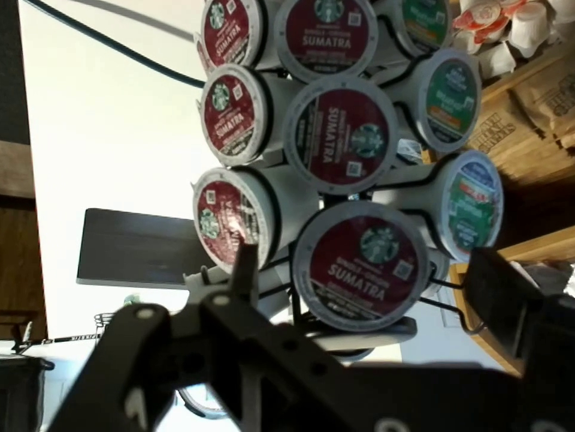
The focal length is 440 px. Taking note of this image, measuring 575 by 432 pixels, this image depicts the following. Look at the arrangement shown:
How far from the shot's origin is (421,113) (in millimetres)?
205

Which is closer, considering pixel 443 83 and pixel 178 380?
pixel 178 380

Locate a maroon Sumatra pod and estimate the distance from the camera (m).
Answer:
(358, 273), 0.160 m

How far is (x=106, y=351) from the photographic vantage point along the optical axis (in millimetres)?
95

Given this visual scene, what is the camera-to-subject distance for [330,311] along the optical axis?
0.163 meters

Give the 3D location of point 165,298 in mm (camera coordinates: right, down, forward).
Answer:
(-407, 275, 1458)

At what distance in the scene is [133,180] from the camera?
2.381 feet

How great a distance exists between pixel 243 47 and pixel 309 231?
12.4 cm

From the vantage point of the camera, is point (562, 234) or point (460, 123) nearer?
point (460, 123)

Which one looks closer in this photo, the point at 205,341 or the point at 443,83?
the point at 205,341

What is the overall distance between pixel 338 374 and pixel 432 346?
0.789 metres

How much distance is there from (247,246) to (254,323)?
0.052m

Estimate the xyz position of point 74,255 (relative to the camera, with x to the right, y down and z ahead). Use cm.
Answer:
(-50.7, 9.5, 104.0)

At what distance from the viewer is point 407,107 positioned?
21.0 centimetres

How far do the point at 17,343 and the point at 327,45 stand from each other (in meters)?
2.558

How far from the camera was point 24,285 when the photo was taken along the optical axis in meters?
2.331

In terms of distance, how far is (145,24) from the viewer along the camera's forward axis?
441 mm

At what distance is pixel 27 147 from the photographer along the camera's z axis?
6.751 ft
